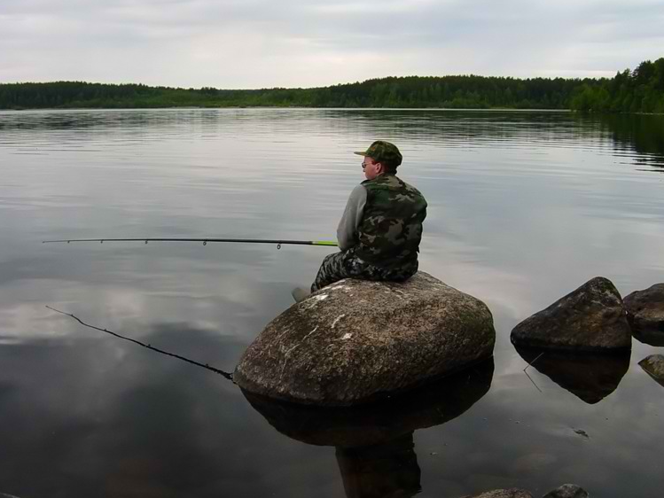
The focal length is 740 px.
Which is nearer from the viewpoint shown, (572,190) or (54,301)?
(54,301)

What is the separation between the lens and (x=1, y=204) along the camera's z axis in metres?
22.1

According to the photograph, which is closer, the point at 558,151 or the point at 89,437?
the point at 89,437

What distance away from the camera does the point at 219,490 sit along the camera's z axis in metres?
6.13

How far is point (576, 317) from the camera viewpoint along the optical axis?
1006 cm

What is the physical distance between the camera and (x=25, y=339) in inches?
381

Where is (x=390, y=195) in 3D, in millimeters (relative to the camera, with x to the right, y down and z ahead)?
(709, -652, 8967)

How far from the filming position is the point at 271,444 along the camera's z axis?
701cm

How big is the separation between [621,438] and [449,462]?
6.21 ft

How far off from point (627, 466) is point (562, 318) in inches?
140

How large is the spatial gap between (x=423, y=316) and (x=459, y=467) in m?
2.17

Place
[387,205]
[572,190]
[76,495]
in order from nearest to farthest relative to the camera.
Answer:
[76,495]
[387,205]
[572,190]

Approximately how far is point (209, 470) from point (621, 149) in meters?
49.0

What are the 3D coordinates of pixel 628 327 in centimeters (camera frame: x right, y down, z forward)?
(399, 106, 1007)

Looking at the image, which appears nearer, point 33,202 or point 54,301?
point 54,301

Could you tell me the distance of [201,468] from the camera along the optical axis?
21.2 ft

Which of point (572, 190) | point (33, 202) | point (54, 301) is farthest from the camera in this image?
point (572, 190)

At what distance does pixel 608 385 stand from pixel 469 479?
3174mm

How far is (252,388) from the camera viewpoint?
8142 millimetres

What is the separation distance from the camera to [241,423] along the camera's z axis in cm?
741

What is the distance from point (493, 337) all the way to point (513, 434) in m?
2.19

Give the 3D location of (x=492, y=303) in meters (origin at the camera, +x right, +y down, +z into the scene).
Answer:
(2.60, 0.88, 12.04)

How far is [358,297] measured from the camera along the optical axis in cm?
853
